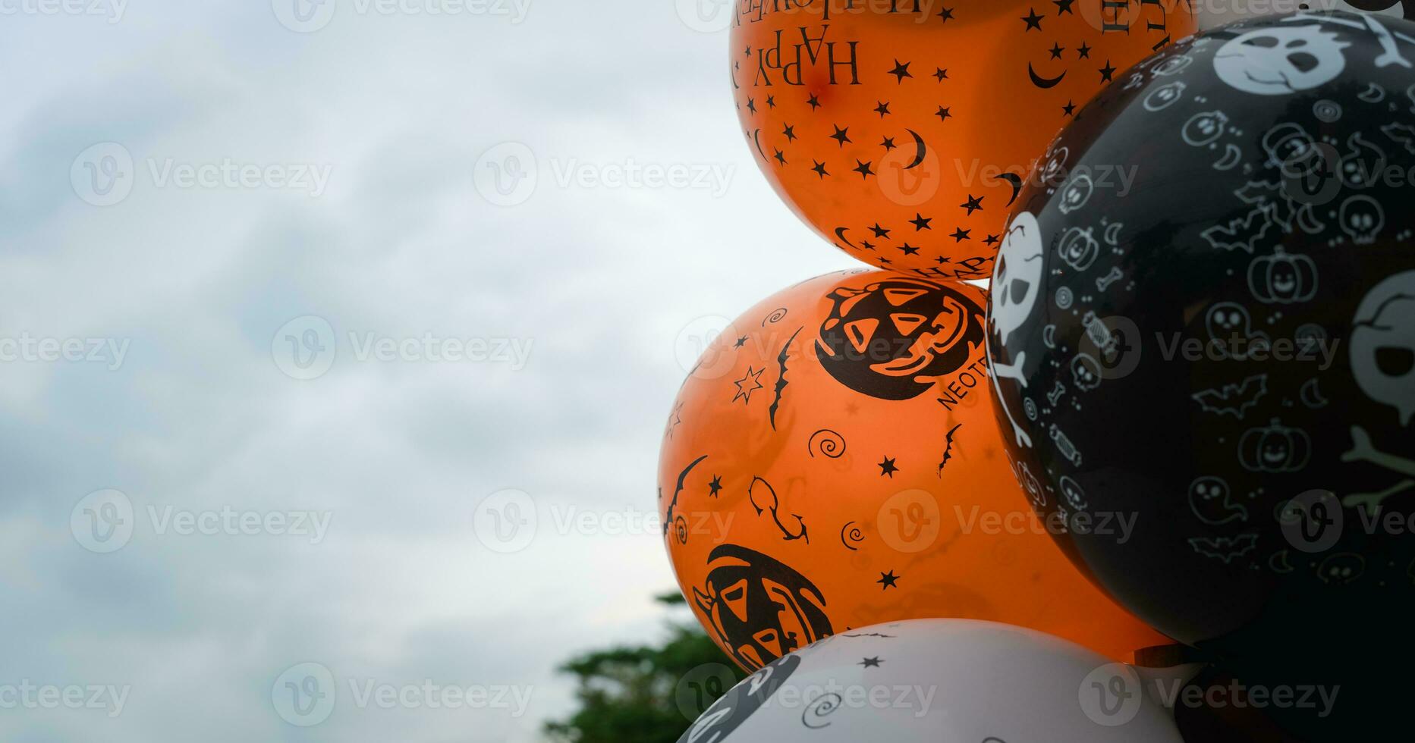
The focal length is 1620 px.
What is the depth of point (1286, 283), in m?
0.571
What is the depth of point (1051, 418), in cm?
63.1
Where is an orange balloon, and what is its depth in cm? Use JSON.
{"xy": [858, 478], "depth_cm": 81.7}
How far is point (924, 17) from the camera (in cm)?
77.2
